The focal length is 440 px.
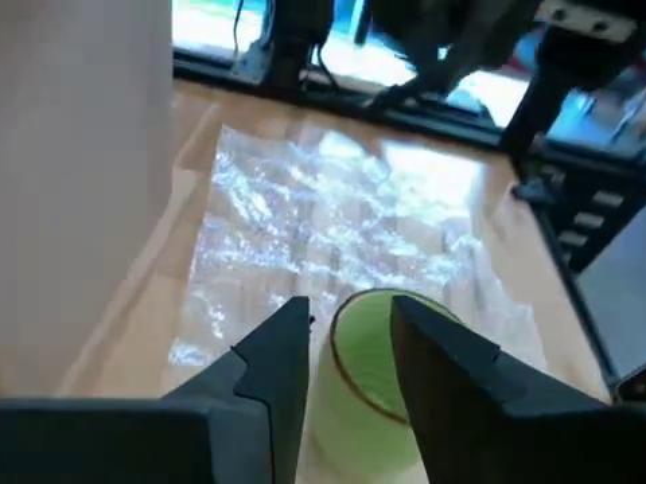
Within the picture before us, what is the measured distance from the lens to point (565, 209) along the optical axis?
29.33 inches

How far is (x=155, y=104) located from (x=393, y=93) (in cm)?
42.3

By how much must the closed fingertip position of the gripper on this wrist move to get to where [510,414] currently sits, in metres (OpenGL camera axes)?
(0.020, -0.002, 0.052)

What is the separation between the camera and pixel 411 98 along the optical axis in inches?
29.08

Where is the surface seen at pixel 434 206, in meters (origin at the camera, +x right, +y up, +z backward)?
(0.139, 0.045, -0.556)

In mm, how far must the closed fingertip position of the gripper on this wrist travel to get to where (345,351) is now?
145

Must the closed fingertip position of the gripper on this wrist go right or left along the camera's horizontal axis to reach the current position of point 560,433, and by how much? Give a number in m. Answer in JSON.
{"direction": "right", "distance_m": 0.018}

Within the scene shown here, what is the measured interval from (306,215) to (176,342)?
0.21 m

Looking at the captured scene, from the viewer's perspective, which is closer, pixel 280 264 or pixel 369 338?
pixel 369 338

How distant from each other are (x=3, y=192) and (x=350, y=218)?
357 millimetres

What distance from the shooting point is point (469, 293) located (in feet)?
1.47

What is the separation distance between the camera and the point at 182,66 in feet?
2.21

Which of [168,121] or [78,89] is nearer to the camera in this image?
[78,89]

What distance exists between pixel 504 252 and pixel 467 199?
9.8 centimetres

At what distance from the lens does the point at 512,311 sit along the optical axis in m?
0.44

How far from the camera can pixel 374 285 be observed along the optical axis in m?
0.43

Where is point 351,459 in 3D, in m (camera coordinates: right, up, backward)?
(0.018, -0.133, -0.265)

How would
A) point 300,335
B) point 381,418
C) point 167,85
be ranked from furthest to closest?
1. point 167,85
2. point 381,418
3. point 300,335

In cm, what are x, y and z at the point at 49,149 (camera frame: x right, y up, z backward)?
(-14.0, 4.7, -21.4)

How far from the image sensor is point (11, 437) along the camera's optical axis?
36 millimetres

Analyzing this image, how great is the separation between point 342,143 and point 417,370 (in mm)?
570

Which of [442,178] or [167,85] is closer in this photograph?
[167,85]

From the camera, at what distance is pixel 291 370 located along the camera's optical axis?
0.08 metres

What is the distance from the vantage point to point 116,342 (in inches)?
12.67

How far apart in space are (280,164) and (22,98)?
37.8 cm

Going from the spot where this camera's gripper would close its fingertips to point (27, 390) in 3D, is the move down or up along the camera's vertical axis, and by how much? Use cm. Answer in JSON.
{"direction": "down", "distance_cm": 6.8}

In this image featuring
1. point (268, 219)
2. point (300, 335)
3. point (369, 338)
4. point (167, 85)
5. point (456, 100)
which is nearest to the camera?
point (300, 335)
